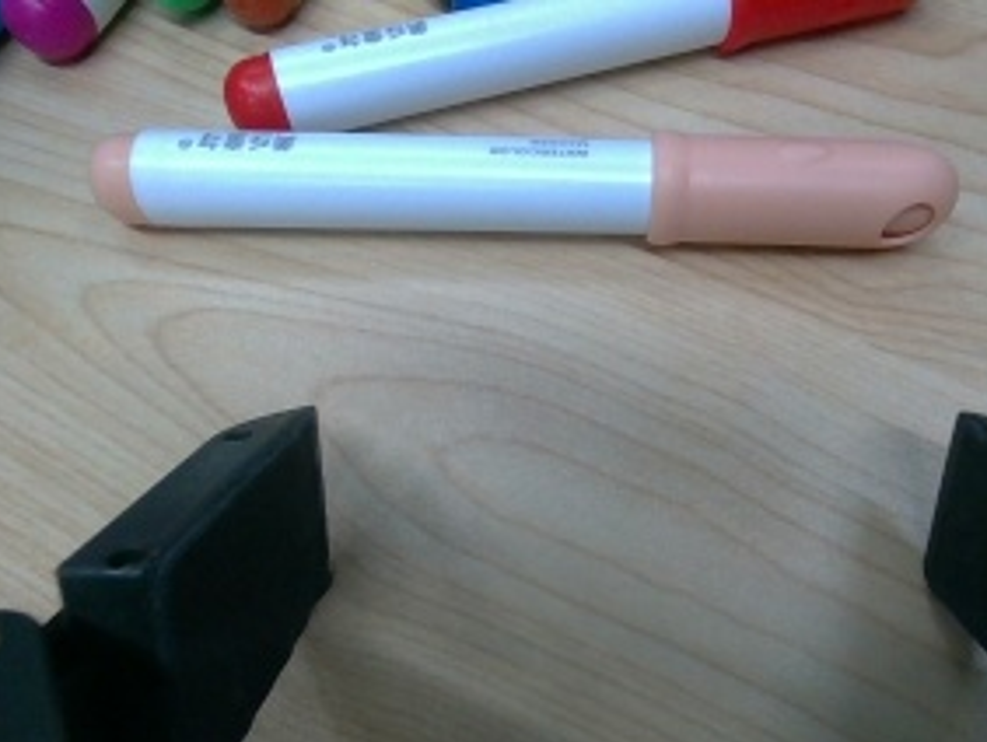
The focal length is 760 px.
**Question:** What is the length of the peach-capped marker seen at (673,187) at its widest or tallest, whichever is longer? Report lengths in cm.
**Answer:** Roughly 13.4 centimetres.

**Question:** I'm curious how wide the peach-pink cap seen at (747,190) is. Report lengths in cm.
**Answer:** Roughly 1.5 centimetres.

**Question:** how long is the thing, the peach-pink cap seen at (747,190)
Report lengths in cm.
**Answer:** Roughly 4.6 centimetres.

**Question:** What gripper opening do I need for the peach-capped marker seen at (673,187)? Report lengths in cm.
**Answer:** Roughly 1.4 centimetres.

